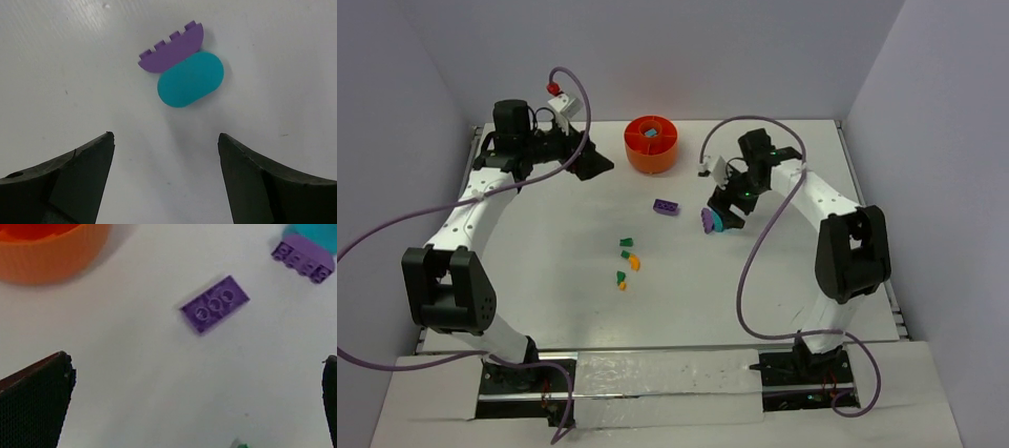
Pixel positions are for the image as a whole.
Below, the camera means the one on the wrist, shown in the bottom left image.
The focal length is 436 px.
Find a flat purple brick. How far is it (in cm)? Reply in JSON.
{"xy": [215, 305], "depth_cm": 41.5}
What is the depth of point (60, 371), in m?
0.14
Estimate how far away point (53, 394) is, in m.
0.13
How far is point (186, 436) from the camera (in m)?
0.38
